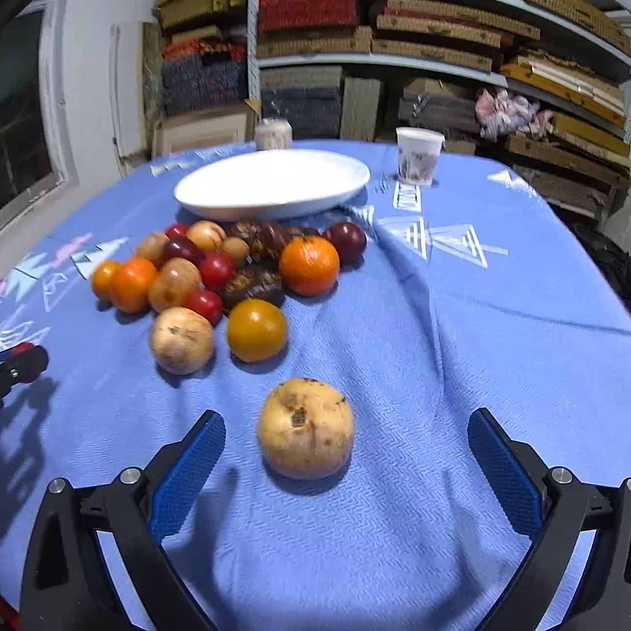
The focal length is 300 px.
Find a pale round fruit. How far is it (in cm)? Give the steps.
Pixel: (306, 422)
Endpoints: (256, 429), (353, 429)
Size in the image = 353 - 256 = 97 px
Real size: about 4.2 cm
Distance = focal length * real size / size in the image = 300 * 4.2 / 97 = 13.0 cm
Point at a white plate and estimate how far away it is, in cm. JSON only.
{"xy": [292, 182], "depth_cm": 39.7}
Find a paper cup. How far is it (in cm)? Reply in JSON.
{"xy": [418, 145], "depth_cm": 36.8}
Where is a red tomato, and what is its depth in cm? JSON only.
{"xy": [215, 269], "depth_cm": 21.5}
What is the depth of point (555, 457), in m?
0.133
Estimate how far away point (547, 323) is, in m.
0.212
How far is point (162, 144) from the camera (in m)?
1.190
